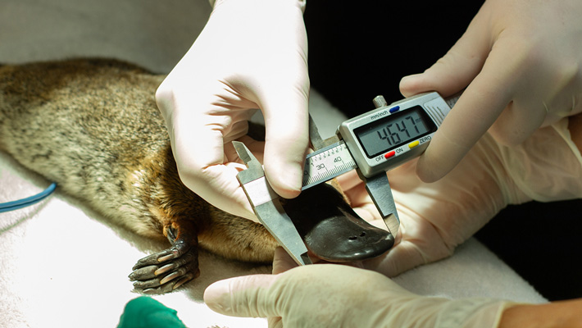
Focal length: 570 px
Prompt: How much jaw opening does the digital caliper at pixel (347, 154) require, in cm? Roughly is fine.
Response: About 8 cm, judging by the image.

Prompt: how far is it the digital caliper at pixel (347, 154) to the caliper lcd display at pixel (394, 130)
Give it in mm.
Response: My estimate is 30 mm.

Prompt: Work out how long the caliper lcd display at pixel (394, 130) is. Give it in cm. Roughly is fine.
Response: It measures roughly 4 cm.

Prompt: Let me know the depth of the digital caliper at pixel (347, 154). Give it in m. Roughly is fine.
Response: I'd estimate 0.30 m.

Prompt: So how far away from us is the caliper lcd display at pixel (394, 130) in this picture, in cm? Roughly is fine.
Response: Its depth is about 31 cm.

